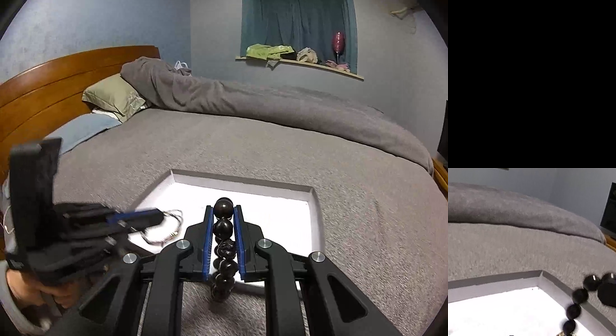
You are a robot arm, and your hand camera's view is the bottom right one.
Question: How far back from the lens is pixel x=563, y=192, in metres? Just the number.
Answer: 2.415

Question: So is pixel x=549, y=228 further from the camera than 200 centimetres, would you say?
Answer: no

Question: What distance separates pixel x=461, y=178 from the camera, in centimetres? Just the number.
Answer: 198.0

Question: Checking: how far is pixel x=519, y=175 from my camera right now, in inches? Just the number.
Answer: 91.1

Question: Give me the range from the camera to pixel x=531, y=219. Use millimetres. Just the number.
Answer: 805

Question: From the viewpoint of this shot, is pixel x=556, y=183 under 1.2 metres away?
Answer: no

